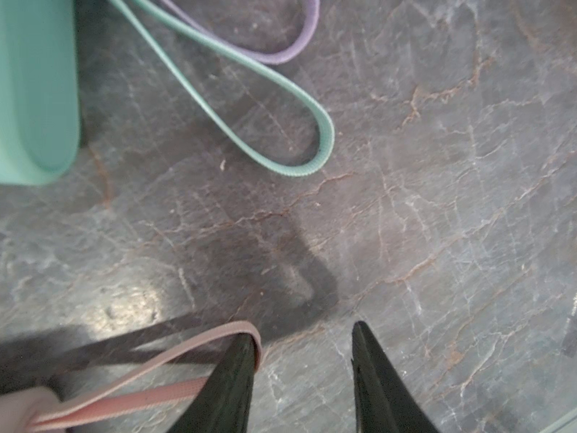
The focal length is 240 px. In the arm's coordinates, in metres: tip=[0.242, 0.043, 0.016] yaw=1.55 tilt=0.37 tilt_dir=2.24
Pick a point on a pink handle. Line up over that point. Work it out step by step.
Pink handle: pixel (88, 408)
Where the gripper would land: (295, 330)
Gap right in the picture ≈ -0.076 m
Gap up in the picture ≈ -0.013 m
Picture right, in the arm's axes = (cos(yaw), sin(yaw)) = (cos(1.55), sin(1.55)) = (0.021, 1.000)
Picture up, in the arm's axes = (-sin(yaw), cos(yaw)) = (-1.000, 0.021)
Move = gap right × picture right + gap up × picture up = -0.076 × (0.021, 1.000) + (-0.013) × (-1.000, 0.021) = (0.011, -0.076) m
Target = tip + move = (0.242, 0.043) + (0.011, -0.076) = (0.253, -0.033) m
Distance to move = √(0.011² + (-0.076)²) = 0.077 m
Lined up already (within 0.02 m)? 0.077 ≥ 0.02, so no
